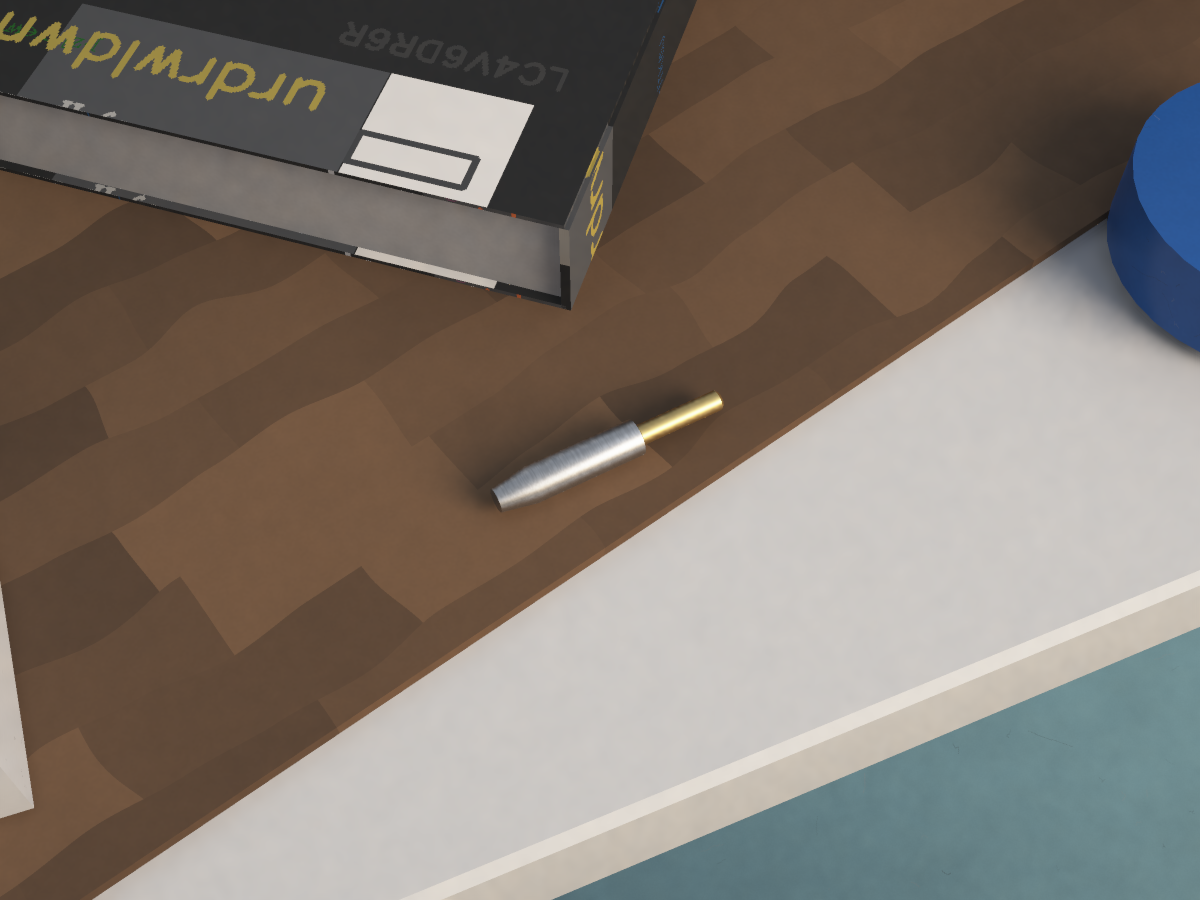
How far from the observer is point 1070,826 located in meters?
0.91

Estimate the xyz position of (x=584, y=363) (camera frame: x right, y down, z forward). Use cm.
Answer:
(-0.3, -1.7, 30.8)

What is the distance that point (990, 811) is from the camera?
0.92m

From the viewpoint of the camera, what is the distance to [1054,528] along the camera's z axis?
0.29 meters

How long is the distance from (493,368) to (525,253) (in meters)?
0.02

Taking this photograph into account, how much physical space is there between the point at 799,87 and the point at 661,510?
11.3 centimetres

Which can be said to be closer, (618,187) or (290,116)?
(290,116)

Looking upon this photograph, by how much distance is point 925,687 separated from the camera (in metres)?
0.27

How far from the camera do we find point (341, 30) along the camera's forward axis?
323 millimetres

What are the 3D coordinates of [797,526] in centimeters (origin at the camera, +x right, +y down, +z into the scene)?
(3.6, 1.4, 29.1)

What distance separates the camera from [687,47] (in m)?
0.36

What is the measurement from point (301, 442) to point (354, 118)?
65mm

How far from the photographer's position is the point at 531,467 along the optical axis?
0.29m

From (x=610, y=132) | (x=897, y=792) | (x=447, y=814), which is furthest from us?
(x=897, y=792)

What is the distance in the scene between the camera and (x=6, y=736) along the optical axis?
0.25m

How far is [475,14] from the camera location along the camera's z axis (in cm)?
32.5

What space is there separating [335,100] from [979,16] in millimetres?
150

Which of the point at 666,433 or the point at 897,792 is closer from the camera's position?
the point at 666,433

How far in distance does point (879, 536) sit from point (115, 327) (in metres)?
0.15

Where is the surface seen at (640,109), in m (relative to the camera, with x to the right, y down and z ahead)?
(0.008, -0.071, 0.332)

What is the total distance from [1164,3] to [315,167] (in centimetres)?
20.0

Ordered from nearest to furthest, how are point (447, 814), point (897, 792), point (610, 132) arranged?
point (447, 814) → point (610, 132) → point (897, 792)

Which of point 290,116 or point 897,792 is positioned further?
point 897,792
